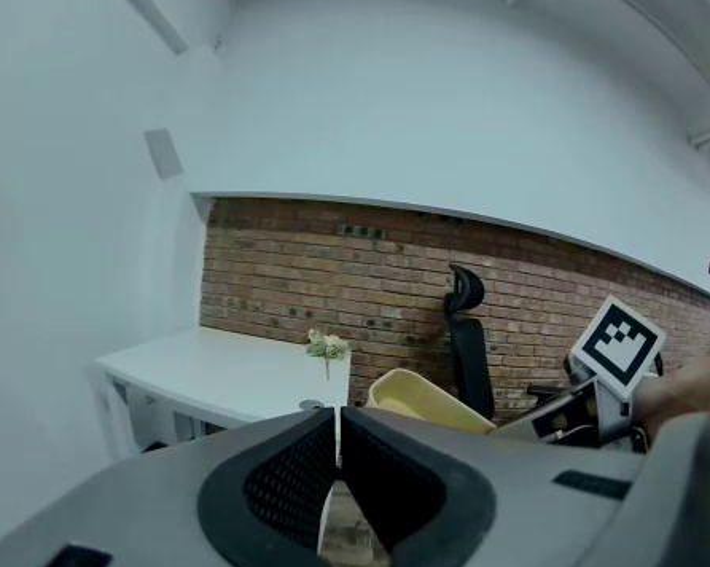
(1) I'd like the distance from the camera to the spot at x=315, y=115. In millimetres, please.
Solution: 920 millimeters
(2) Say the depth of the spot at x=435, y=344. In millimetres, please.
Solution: 1079 millimeters
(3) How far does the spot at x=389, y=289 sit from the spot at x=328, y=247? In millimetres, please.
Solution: 332 millimeters
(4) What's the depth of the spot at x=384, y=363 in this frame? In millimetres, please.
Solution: 1082 millimeters
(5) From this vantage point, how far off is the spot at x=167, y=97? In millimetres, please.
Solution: 761 millimeters
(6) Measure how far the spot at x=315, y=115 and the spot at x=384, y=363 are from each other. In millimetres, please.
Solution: 1158 millimeters
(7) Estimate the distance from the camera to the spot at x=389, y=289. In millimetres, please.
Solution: 1081 millimeters
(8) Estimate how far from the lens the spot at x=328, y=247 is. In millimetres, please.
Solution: 1083 millimeters
